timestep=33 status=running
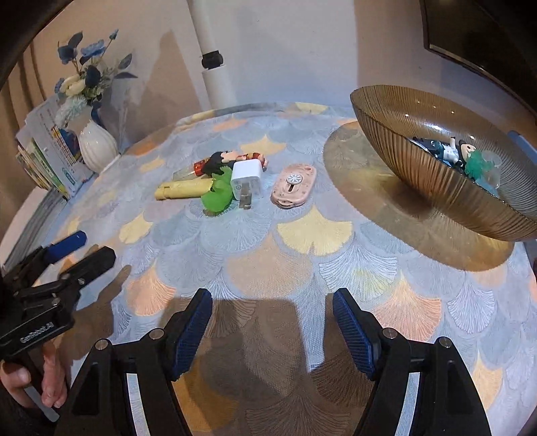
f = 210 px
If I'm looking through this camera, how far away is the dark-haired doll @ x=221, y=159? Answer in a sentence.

From the lens, the dark-haired doll @ x=221, y=159 is about 19.3 centimetres away.

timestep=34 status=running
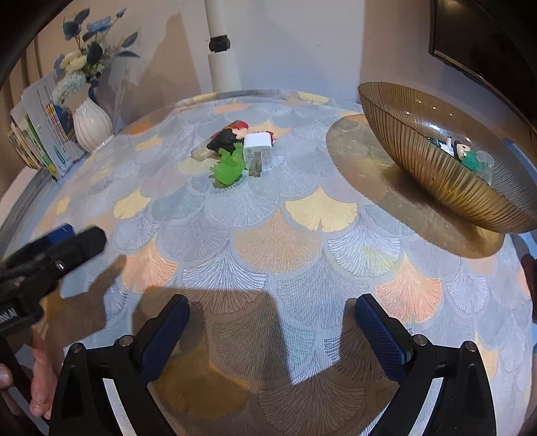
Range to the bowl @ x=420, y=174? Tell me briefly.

The bowl @ x=420, y=174 lies at roughly 12.1 centimetres from the camera.

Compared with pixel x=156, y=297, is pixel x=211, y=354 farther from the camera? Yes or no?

no

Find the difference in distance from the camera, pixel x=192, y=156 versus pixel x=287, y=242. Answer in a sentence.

The offset in depth of pixel x=192, y=156 relative to pixel x=287, y=242 is 7.7 centimetres.

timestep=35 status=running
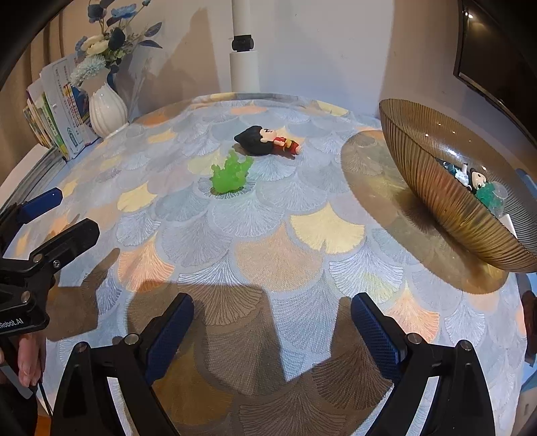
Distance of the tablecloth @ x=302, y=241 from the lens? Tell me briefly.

Measured from the camera, the tablecloth @ x=302, y=241 is 14.2 centimetres away.

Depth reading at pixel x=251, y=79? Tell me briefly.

From the lens, pixel x=251, y=79 is about 26.1 centimetres away.

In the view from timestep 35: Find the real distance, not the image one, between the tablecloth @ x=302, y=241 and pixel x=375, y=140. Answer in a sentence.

A straight line from the tablecloth @ x=302, y=241 to pixel x=375, y=140 would be 19.8 centimetres long.

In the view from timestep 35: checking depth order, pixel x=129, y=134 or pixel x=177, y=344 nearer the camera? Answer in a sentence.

Measured from the camera, the closer of pixel x=129, y=134 and pixel x=177, y=344 is pixel x=177, y=344.

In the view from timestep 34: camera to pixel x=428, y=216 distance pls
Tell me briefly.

The range from the camera to pixel x=428, y=216 is 14.0 centimetres.

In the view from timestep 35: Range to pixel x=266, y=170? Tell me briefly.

Measured from the camera, pixel x=266, y=170 is 19.4 centimetres away.

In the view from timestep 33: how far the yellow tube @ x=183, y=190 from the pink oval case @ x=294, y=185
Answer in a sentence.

The estimated distance from the pink oval case @ x=294, y=185 to the yellow tube @ x=183, y=190 is 11.7 centimetres.

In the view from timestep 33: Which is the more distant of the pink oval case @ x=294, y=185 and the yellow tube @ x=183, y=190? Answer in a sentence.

Of the pink oval case @ x=294, y=185 and the yellow tube @ x=183, y=190, the more distant from the viewpoint is the yellow tube.

